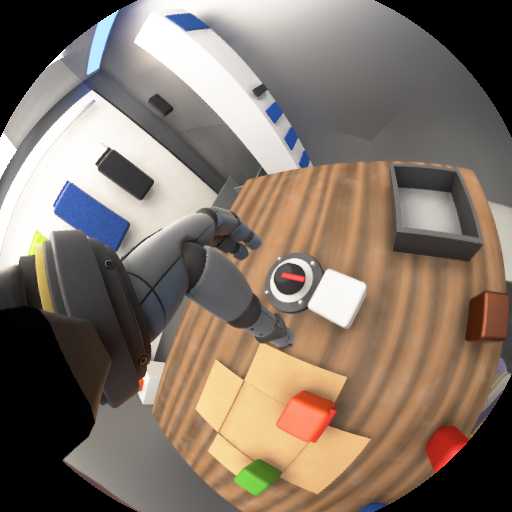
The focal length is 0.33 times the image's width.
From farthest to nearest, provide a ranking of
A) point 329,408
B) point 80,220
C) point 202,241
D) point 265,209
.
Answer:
point 80,220 > point 265,209 > point 329,408 > point 202,241

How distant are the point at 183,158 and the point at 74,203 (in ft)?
3.609

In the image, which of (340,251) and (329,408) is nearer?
(329,408)

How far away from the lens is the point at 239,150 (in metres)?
1.329

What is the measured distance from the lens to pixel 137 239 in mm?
1144

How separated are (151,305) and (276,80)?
1222 mm

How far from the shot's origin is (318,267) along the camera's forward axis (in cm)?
26.0

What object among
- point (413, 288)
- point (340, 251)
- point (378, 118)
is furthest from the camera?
point (378, 118)

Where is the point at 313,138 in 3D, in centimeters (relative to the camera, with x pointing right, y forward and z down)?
(40.9, 96.1, -83.6)

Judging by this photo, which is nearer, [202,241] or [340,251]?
[202,241]

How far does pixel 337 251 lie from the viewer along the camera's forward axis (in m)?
0.260

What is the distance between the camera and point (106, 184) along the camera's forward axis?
863mm

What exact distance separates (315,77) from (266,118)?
1.391ft

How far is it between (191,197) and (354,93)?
1546mm

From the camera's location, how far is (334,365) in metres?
0.184

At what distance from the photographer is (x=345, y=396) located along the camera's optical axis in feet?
0.495

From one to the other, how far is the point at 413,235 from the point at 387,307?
0.103 m

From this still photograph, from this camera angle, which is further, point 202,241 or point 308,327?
point 308,327

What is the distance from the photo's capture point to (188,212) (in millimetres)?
1474

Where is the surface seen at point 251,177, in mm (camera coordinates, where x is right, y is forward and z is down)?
(-47, 1646, -819)

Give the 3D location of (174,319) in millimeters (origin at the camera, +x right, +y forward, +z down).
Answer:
(-837, 1525, 652)

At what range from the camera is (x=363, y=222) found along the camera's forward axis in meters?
0.251

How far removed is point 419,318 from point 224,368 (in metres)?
0.333
